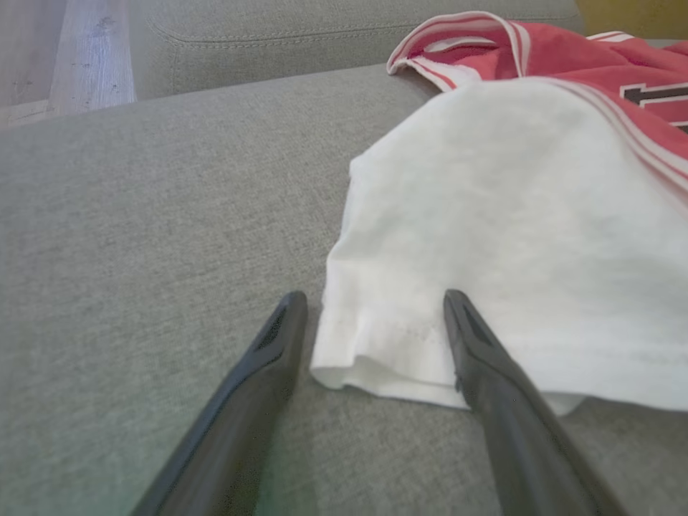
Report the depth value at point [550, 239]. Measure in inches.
3.7 in
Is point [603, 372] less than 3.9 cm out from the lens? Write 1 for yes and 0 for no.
0
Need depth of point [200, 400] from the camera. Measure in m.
0.089 m
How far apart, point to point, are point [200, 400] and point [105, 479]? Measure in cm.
2.5 cm
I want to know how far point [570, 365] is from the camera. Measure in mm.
84 mm
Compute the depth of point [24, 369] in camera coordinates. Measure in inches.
3.7 in
